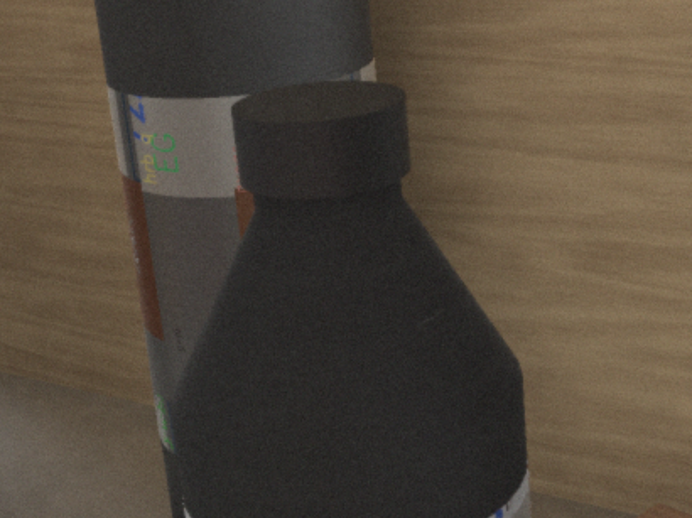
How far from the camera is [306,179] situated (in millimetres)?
233

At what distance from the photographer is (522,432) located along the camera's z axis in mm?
255

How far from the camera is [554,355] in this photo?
1.443ft

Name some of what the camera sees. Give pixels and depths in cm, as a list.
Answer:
- bottle [355,459]: 23.1 cm

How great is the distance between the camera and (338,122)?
230 mm

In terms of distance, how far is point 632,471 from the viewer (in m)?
0.44

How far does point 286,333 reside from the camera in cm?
23.6
